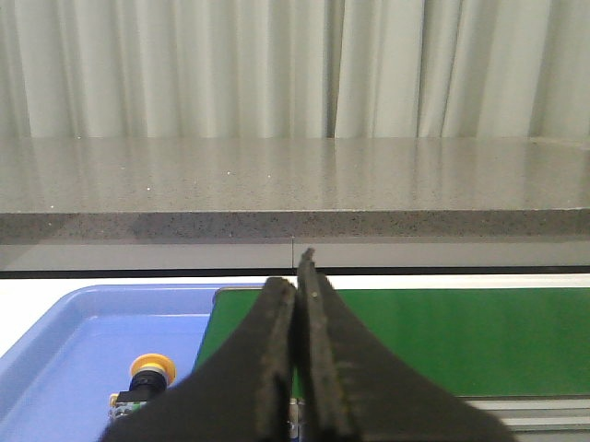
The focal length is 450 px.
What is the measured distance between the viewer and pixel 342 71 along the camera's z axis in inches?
42.83

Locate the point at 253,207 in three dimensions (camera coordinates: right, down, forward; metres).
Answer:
(-0.055, 0.006, 0.592)

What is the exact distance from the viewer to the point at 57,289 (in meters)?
0.561

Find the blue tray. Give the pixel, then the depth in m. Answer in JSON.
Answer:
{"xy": [55, 350], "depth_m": 0.447}

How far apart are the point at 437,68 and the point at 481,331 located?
863 mm

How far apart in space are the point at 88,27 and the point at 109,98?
0.162 m

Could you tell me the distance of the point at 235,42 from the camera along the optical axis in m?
1.057

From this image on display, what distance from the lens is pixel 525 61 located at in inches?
43.48

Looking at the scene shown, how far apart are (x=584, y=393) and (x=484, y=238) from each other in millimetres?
319

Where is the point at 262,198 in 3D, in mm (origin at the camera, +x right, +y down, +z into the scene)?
(-46, -6, 632)

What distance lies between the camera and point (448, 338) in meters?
0.359

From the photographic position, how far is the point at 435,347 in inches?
13.72

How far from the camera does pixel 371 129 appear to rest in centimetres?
113.6

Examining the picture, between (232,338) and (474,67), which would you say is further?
(474,67)

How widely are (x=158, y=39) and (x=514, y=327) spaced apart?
96.6 cm

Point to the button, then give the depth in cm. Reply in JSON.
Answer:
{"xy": [148, 378], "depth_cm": 37.3}

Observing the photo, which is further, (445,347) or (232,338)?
(445,347)

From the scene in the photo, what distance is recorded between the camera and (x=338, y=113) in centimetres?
111.9

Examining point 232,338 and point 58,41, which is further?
point 58,41
